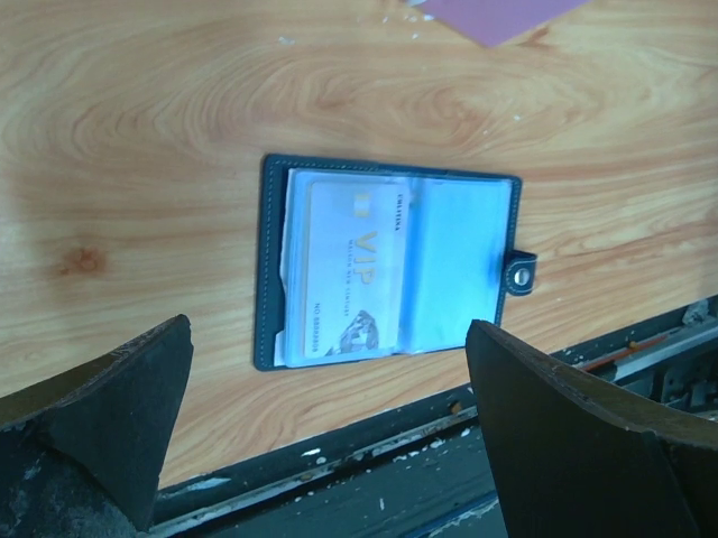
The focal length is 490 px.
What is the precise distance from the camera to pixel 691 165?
38.1cm

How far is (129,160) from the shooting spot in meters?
0.19

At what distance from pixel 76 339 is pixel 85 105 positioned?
93mm

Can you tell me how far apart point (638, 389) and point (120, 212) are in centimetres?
42.0

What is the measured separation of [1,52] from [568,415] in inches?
8.09

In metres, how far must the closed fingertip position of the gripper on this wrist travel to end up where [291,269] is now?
0.08

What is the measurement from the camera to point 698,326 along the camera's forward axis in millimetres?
454

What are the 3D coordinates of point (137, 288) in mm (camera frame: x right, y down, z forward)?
(-94, 8, 200)

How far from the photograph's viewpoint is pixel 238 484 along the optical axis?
0.26 meters

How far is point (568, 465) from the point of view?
0.09m

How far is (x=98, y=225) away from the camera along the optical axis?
0.617 ft

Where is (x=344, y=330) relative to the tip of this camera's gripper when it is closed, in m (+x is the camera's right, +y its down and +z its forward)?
(0.002, 0.012, 0.095)

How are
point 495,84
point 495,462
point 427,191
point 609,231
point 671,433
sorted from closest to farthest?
point 671,433 < point 495,462 < point 427,191 < point 495,84 < point 609,231

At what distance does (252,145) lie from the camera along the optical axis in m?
0.21

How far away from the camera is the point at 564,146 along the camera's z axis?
1.013ft

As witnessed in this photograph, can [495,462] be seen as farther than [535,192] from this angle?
No

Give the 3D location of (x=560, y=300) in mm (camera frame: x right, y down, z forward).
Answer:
(137, 22, 339)

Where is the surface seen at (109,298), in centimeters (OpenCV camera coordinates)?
(-10.4, 1.2, 19.6)

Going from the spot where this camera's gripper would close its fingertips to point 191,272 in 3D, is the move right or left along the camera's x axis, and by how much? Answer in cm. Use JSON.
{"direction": "left", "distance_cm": 6.5}

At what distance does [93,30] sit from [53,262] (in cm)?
8.9

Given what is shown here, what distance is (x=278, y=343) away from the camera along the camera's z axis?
0.23 metres

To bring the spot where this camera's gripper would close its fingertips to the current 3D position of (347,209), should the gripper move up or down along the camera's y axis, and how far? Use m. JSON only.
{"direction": "up", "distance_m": 0.047}

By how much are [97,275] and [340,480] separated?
0.586ft

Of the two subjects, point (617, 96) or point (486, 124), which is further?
point (617, 96)

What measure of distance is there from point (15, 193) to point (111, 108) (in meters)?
0.05

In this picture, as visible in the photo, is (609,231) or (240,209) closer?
(240,209)

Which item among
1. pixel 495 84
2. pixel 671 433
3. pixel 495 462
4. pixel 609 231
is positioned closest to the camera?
pixel 671 433
